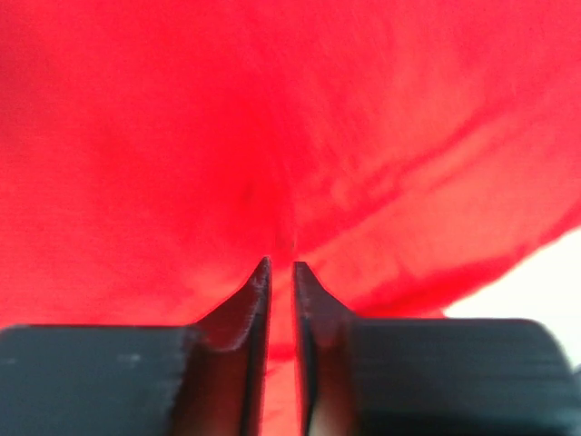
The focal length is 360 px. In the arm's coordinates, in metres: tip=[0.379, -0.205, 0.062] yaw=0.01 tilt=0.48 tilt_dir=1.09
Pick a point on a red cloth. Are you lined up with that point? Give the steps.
Red cloth: at (388, 144)
Spot straight below the gripper: (263, 218)
Gap right in the picture ≈ 0.067 m
Gap up in the picture ≈ 0.035 m
Picture right, in the arm's axes = (cos(yaw), sin(yaw)) = (cos(0.01), sin(0.01)) = (1.000, 0.010)
Picture up, in the arm's axes = (-sin(yaw), cos(yaw)) = (-0.010, 1.000)
Move = gap right × picture right + gap up × picture up = 0.067 × (1.000, 0.010) + 0.035 × (-0.010, 1.000) = (0.067, 0.036) m
Goal = tip + move = (0.379, -0.205) + (0.067, 0.036) = (0.446, -0.169) m
Length of the move = √(0.067² + 0.036²) = 0.076 m
Lined up (within 0.02 m)? 0.076 ≥ 0.02, so no
